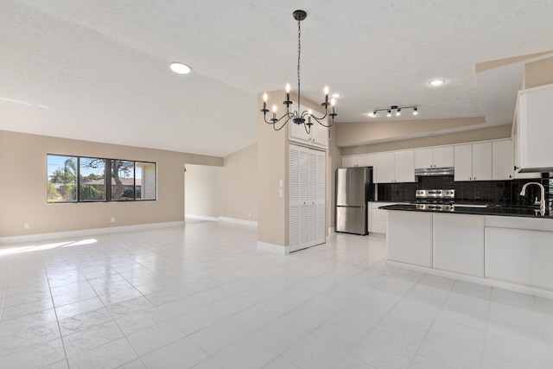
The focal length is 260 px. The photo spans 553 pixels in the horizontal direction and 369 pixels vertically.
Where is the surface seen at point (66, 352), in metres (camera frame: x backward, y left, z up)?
(-1.84, 1.51, -1.21)

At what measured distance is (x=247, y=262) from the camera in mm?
4051

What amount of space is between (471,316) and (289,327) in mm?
1699

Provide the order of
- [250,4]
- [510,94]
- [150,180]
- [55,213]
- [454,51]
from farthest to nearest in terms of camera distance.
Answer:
1. [150,180]
2. [55,213]
3. [510,94]
4. [454,51]
5. [250,4]

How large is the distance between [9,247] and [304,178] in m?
5.99

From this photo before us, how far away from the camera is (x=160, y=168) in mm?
7836

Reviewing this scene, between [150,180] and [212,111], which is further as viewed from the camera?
[150,180]

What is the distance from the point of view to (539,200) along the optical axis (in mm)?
4664

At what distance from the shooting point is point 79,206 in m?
6.36

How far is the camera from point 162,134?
6.66m

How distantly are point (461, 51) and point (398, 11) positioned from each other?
43.5 inches

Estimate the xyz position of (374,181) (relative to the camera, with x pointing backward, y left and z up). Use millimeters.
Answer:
(-6590, -2532, 89)

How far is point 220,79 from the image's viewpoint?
4.11m

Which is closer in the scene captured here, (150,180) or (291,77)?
(291,77)

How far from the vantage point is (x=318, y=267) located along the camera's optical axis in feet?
12.4

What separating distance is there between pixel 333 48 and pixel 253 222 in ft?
20.7

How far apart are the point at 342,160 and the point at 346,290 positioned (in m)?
4.76

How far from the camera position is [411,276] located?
11.2ft

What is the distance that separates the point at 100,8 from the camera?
2.60m

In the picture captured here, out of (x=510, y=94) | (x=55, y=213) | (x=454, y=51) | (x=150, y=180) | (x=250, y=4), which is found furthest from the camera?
(x=150, y=180)

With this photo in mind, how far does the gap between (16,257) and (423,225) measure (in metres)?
6.59

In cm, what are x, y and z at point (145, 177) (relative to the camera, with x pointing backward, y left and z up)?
(-772, 396, 21)

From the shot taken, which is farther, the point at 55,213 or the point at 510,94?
the point at 55,213
